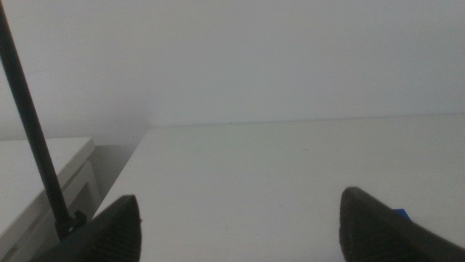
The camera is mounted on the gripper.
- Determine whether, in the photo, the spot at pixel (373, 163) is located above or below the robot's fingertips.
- Above
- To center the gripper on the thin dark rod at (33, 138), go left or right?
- Left
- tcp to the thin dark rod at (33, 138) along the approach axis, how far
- Roughly 29.8 cm
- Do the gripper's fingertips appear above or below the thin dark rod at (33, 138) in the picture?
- Below
